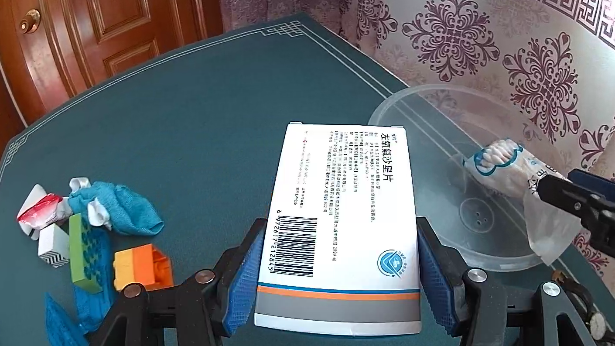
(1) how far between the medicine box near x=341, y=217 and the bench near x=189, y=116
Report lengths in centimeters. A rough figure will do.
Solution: 27
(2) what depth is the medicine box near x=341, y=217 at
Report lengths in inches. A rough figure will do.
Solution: 4
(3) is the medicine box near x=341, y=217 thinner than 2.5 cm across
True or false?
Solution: False.
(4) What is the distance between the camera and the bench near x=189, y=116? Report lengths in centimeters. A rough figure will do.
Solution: 29
